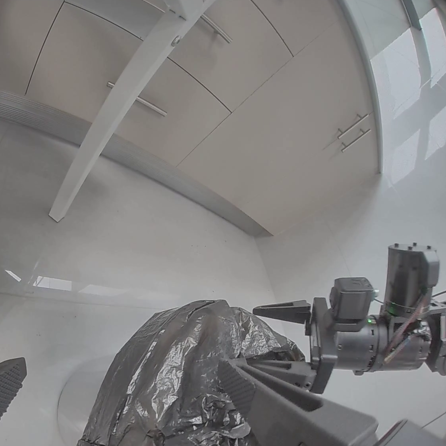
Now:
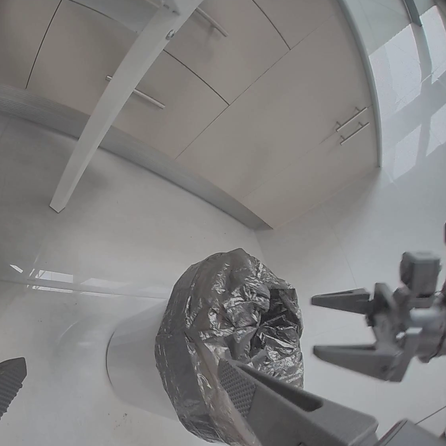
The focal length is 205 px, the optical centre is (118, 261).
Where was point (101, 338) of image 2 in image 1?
[100, 351]
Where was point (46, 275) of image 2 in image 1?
[45, 282]
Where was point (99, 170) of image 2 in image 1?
[98, 177]
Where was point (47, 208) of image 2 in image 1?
[46, 217]
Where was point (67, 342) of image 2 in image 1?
[66, 356]
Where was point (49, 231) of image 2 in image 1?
[47, 241]
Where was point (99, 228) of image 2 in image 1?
[99, 238]
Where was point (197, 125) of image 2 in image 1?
[199, 132]
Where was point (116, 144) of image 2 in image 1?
[117, 152]
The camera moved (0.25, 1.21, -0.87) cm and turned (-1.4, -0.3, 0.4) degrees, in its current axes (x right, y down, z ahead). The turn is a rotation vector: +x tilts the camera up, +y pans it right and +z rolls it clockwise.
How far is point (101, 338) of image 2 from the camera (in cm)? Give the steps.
In image 1: (100, 351)
Lens distortion: small
Without the rotation = (100, 351) rotated by (1.4, 0.3, -0.4) degrees = (102, 345)
Shift in y = 345 - 338 = 7 px, too small to triangulate
Depth by eye ≈ 36.4 cm
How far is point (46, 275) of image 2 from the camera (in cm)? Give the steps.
In image 1: (45, 282)
Lens distortion: small
Without the rotation = (45, 282) rotated by (1.4, 0.3, -0.4) degrees = (46, 277)
Shift in y = 277 - 275 = 2 px, too small to triangulate
Depth by eye ≈ 35.7 cm
